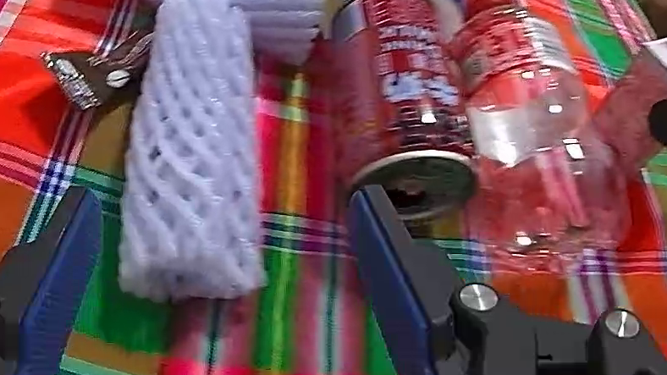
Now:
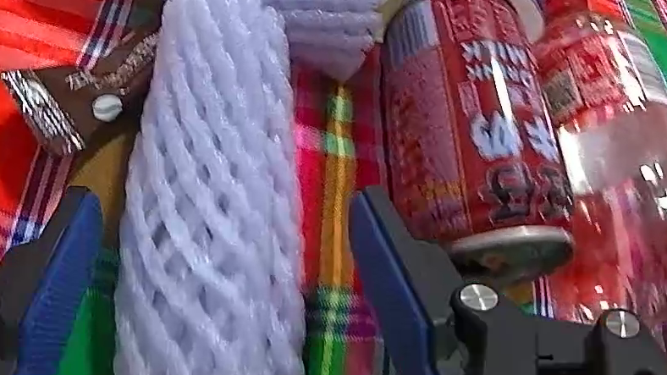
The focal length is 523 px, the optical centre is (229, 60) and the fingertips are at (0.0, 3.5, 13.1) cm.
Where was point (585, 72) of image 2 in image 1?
[493, 49]
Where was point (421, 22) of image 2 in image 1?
[353, 15]
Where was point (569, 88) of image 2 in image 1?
[481, 62]
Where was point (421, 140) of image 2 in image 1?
[349, 97]
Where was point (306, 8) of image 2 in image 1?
[265, 9]
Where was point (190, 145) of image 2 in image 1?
[176, 99]
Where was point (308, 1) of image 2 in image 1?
[266, 3]
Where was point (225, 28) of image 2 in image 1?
[202, 18]
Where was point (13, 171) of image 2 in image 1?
[47, 125]
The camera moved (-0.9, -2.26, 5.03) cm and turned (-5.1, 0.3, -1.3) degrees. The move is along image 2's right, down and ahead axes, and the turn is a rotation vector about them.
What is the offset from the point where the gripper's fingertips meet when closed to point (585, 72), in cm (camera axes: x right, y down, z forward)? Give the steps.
Match in image 1: (493, 49)
Lens distortion: too large to triangulate
Depth ≈ 13.8 cm
Right of the camera ≈ 11.3 cm
Down from the camera ≈ 0.4 cm
From the fingertips = (right, down, depth) - fingertips = (11.3, 0.4, 13.8) - (0.0, 3.5, 13.1) = (11.3, -3.1, 0.7) cm
Is that point where the fingertips would close? no
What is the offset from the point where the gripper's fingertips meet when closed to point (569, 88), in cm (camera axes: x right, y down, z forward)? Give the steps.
Match in image 1: (481, 62)
Lens distortion: too large to triangulate
Depth ≈ 13.9 cm
Right of the camera ≈ 10.7 cm
Down from the camera ≈ 0.9 cm
From the fingertips = (right, down, depth) - fingertips = (10.7, 0.9, 13.9) - (0.0, 3.5, 13.1) = (10.7, -2.6, 0.8) cm
Is that point where the fingertips would close? no
